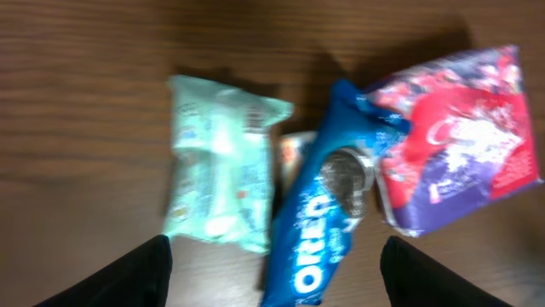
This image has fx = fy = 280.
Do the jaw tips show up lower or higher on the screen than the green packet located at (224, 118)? lower
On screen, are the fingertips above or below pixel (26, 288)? above
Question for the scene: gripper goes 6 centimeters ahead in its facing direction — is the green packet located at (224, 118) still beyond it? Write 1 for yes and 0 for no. 1
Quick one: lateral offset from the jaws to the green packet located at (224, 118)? left: 3.3 centimeters
